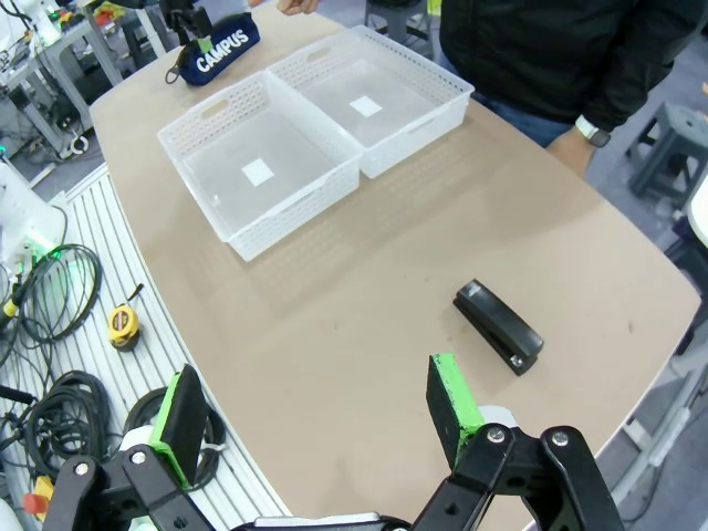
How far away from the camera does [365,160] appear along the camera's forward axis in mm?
522

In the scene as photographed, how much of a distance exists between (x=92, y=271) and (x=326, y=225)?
0.553 meters

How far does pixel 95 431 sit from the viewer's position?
530 mm

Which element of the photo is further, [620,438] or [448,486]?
[620,438]

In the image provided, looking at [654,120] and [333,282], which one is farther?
[654,120]

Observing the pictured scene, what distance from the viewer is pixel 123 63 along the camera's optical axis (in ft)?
8.082

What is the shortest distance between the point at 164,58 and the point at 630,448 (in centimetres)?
197.0

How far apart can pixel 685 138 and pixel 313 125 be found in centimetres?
167.9

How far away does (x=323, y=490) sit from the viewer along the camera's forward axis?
0.386 metres

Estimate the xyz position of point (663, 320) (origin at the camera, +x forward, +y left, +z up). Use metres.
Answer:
(0.424, -0.416, -0.063)

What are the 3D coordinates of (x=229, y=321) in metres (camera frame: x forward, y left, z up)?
(0.489, 0.159, -0.061)

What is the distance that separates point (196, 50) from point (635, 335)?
0.911 m

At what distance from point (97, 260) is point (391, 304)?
64.5cm

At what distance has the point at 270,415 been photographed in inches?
16.92

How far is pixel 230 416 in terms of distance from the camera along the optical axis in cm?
43.4

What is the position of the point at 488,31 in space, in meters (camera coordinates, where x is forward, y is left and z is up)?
(0.542, -0.217, 0.393)

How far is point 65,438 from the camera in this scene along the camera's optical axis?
556 mm

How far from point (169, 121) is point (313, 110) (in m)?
0.352

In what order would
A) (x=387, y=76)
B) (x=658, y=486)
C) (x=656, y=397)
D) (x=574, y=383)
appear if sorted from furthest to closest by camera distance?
1. (x=656, y=397)
2. (x=658, y=486)
3. (x=387, y=76)
4. (x=574, y=383)

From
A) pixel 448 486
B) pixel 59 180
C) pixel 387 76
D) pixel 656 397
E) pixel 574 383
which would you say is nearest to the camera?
pixel 448 486

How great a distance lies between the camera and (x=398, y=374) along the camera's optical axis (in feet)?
1.439

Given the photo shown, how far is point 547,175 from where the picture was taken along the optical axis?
0.546 m

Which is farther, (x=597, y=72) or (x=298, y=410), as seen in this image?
(x=597, y=72)
